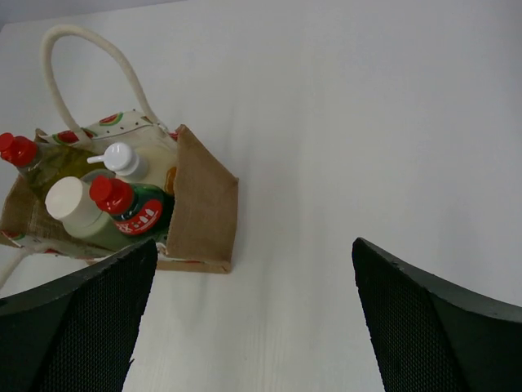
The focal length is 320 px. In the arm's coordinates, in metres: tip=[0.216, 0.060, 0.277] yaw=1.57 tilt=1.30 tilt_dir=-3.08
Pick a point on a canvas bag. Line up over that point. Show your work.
Canvas bag: pixel (201, 230)
Spot straight below the gripper: (302, 303)
Error right in the image: about -0.103 m
Error up in the image: about 0.073 m
Image right, in the arm's axes = (cos(yaw), sin(yaw)) = (cos(1.57), sin(1.57)) = (0.001, 1.000)
Image up, in the arm's axes = (-sin(yaw), cos(yaw)) = (-1.000, 0.001)
Move = error right * image right + error up * image up = -0.103 * (0.001, 1.000) + 0.073 * (-1.000, 0.001) = (-0.073, -0.103) m
New position = tip + move = (0.216, 0.060) + (-0.073, -0.103) = (0.143, -0.043) m
Length of the move = sqrt((-0.073)^2 + (-0.103)^2) = 0.126 m
Lined up to begin with (within 0.02 m)? 0.126 >= 0.02, so no
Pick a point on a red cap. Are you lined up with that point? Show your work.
Red cap: pixel (19, 150)
Spot straight below the gripper: (302, 303)
Error right in the image: about -0.254 m
Error up in the image: about 0.128 m
Image right, in the arm's axes = (cos(yaw), sin(yaw)) = (cos(1.57), sin(1.57)) = (0.001, 1.000)
Image up, in the arm's axes = (-sin(yaw), cos(yaw)) = (-1.000, 0.001)
Move = error right * image right + error up * image up = -0.254 * (0.001, 1.000) + 0.128 * (-1.000, 0.001) = (-0.128, -0.254) m
New position = tip + move = (0.216, 0.060) + (-0.128, -0.254) = (0.088, -0.194) m
Length of the move = sqrt((-0.128)^2 + (-0.254)^2) = 0.284 m
Lined up (within 0.02 m)? 0.284 >= 0.02, so no
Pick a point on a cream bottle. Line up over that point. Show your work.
Cream bottle: pixel (69, 204)
Spot straight below the gripper: (302, 303)
Error right in the image: about -0.218 m
Error up in the image: about 0.084 m
Image right, in the arm's axes = (cos(yaw), sin(yaw)) = (cos(1.57), sin(1.57)) = (0.001, 1.000)
Image up, in the arm's axes = (-sin(yaw), cos(yaw)) = (-1.000, 0.001)
Move = error right * image right + error up * image up = -0.218 * (0.001, 1.000) + 0.084 * (-1.000, 0.001) = (-0.084, -0.218) m
New position = tip + move = (0.216, 0.060) + (-0.084, -0.218) = (0.132, -0.158) m
Length of the move = sqrt((-0.084)^2 + (-0.218)^2) = 0.234 m
Lined up to begin with (within 0.02 m)? 0.234 >= 0.02, so no
